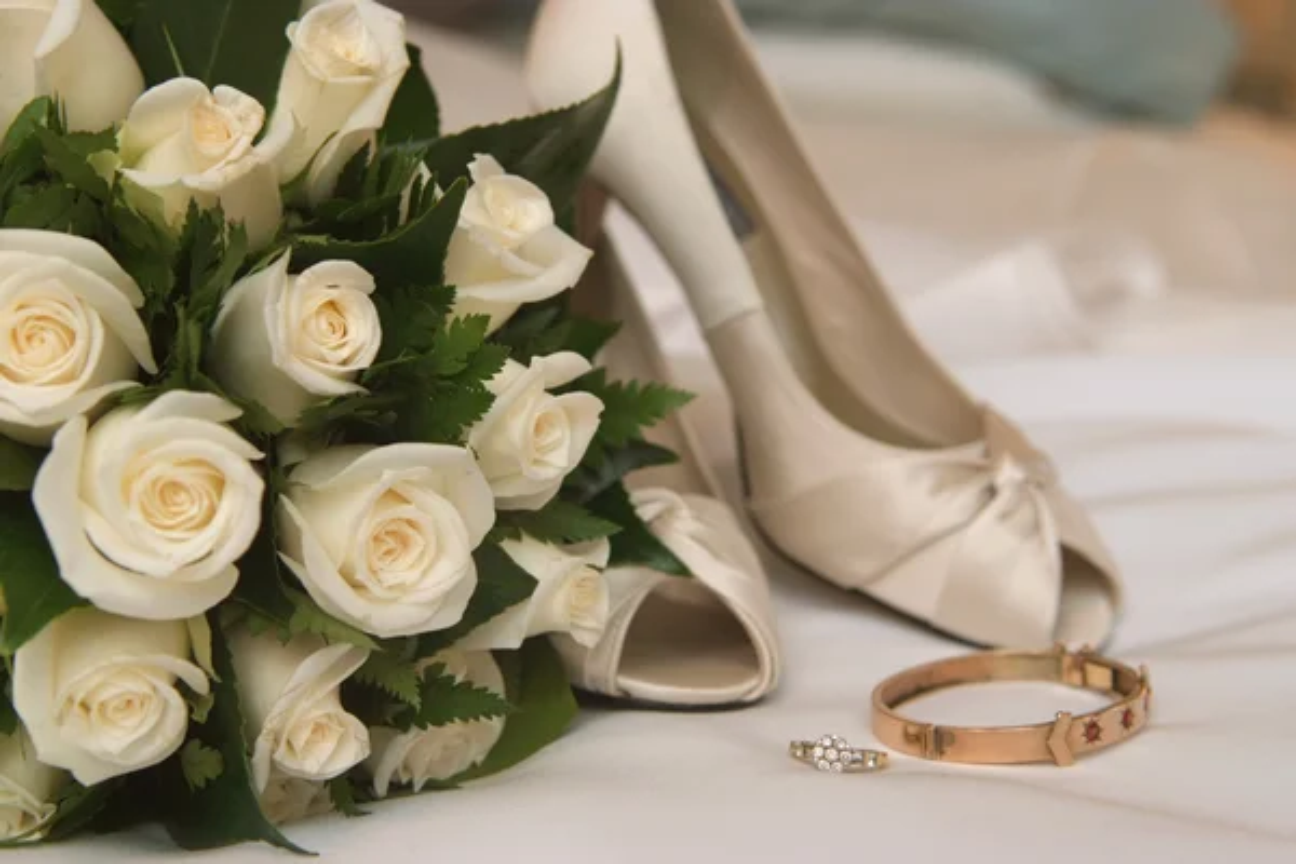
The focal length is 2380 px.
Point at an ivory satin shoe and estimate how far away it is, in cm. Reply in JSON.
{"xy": [703, 534], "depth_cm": 62.1}
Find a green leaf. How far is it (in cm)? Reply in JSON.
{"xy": [227, 789], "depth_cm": 51.1}
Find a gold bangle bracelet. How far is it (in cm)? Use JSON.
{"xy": [1016, 737], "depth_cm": 57.0}
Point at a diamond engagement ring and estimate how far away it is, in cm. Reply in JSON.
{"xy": [837, 754], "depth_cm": 56.0}
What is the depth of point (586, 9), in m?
0.702
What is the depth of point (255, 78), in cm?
57.0
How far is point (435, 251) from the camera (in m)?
0.537
